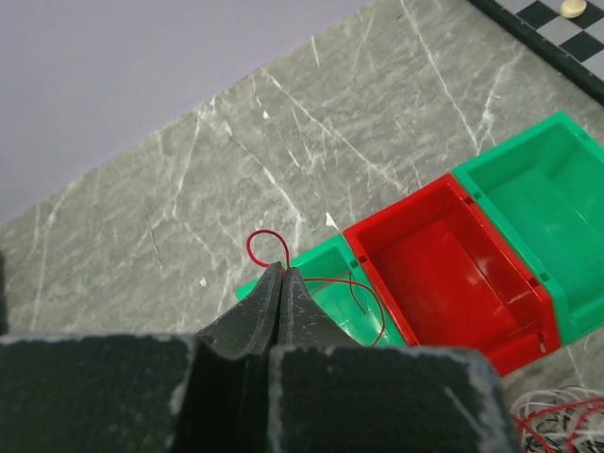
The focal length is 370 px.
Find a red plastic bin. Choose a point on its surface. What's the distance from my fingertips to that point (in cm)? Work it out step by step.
Where the fingertips would meet: at (286, 272), depth ≈ 14.9 cm
Red plastic bin: at (454, 287), depth ≈ 39.1 cm
Ahead = object depth - fingertip depth = 39.1 - 14.9 = 24.2 cm
Right of the fingertips ≈ 16.9 cm
Down from the fingertips ≈ 4.4 cm
Straight-line distance = √(ahead² + right² + down²) = √(24.2² + 16.9² + 4.4²) = 29.8 cm
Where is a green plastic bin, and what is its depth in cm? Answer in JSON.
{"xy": [538, 184], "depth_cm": 40.5}
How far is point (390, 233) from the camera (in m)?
0.393
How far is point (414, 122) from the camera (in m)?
0.474
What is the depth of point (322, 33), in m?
0.567
